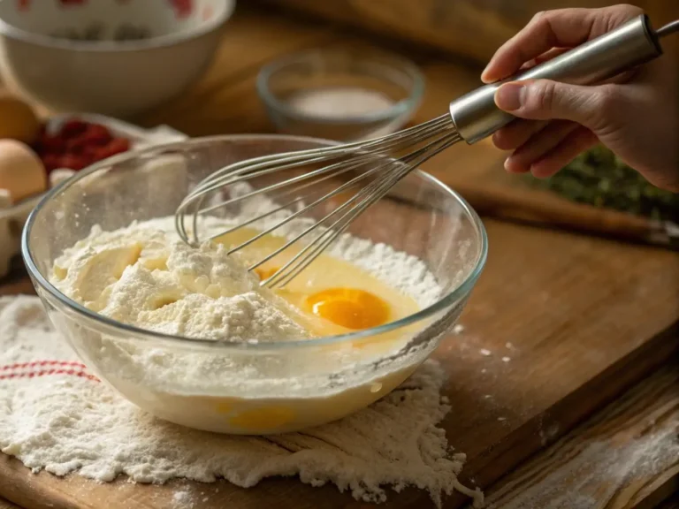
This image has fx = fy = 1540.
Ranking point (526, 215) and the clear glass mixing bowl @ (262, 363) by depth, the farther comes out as point (526, 215).
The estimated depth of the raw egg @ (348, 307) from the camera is 0.827 m.
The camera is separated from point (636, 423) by 0.843 m.
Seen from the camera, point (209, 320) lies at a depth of 0.761 m.
